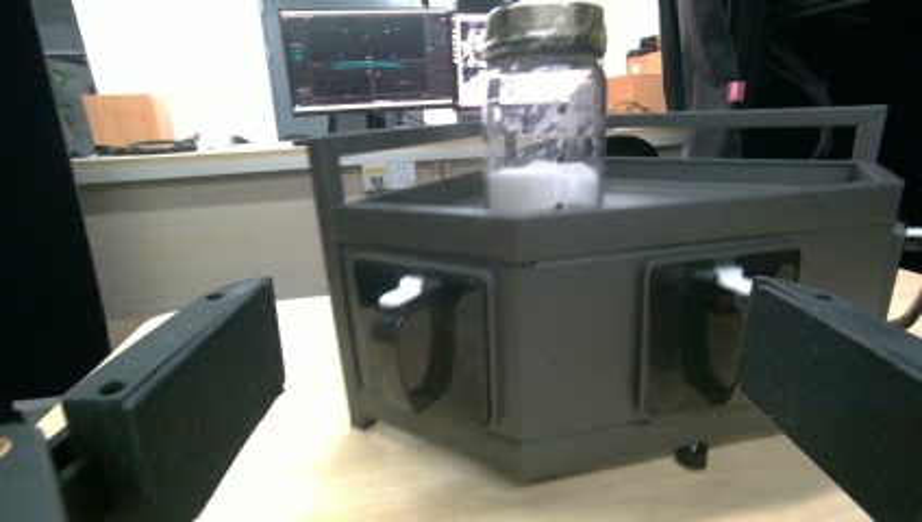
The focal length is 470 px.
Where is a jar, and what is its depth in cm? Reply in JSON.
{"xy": [542, 120], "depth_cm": 18.2}
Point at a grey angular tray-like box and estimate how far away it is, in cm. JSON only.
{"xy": [551, 364], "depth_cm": 16.4}
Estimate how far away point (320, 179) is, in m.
0.19
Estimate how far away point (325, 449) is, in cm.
22.6
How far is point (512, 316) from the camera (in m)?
0.16
